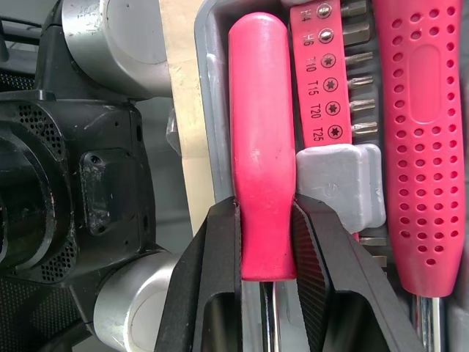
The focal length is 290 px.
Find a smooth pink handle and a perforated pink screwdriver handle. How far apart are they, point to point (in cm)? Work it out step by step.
Smooth pink handle: at (259, 110), depth ≈ 9.0 cm
Perforated pink screwdriver handle: at (421, 147), depth ≈ 9.3 cm
Gap in the image plane ≈ 5.4 cm
Depth gap = 9.3 - 9.0 = 0.3 cm
Total distance = sqrt(gap in the image plane^2 + depth gap^2) = sqrt(5.4^2 + 0.3^2) = 5.4 cm
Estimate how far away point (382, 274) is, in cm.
6.1
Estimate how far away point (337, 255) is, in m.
0.06
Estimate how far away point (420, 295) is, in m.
0.10
